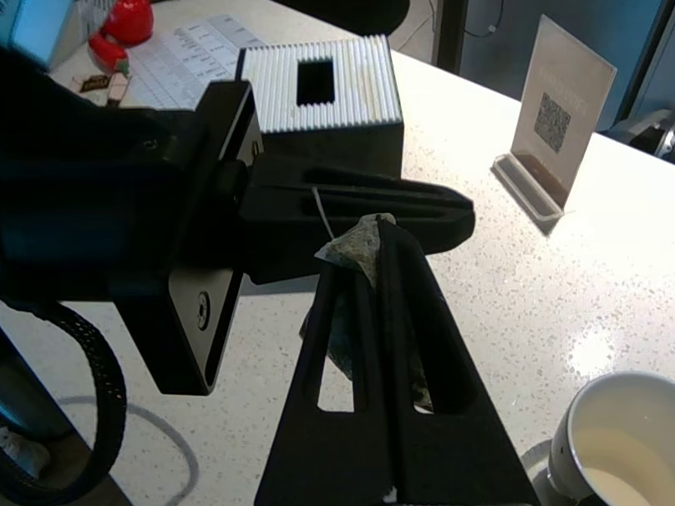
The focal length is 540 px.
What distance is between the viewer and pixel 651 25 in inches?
61.99

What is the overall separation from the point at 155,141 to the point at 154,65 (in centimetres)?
68.1

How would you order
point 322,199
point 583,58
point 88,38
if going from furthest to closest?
point 88,38, point 583,58, point 322,199

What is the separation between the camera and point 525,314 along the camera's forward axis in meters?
0.467

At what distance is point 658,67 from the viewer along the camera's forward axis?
1.651 meters

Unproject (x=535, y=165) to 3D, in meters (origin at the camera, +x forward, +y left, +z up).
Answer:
(0.563, -0.206, 0.090)

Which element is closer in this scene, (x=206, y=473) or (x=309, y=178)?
(x=309, y=178)

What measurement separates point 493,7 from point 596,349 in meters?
1.674

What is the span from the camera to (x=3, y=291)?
0.572 ft

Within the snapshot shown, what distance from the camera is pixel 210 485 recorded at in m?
0.379

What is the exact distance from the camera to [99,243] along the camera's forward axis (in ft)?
0.529

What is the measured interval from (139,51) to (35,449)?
35.82 inches

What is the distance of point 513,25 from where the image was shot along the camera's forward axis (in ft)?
5.992

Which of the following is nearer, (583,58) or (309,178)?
(309,178)

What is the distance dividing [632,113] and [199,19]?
1.507m

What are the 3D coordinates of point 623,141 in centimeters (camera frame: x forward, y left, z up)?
(156.1, -82.7, 32.1)

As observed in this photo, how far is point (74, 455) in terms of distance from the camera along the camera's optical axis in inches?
47.32

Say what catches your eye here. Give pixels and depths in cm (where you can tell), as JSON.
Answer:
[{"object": "cup", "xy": [652, 456], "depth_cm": 32.0}, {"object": "tea bag", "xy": [353, 250]}]
